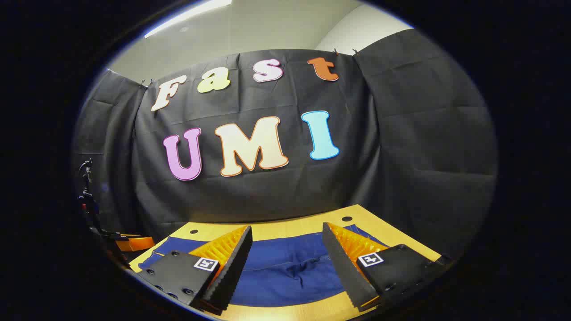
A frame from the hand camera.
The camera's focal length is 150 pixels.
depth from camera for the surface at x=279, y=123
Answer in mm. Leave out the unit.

834

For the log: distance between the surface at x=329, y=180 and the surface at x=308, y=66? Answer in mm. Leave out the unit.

974

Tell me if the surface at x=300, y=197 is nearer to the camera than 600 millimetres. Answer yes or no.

No.

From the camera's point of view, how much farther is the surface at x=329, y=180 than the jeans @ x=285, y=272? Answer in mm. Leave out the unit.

530

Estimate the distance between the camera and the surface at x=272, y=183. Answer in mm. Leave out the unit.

827

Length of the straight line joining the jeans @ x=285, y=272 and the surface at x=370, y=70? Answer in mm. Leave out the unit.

1562

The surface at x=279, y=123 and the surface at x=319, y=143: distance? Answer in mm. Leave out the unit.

272

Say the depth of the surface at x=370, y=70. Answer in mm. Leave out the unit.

814

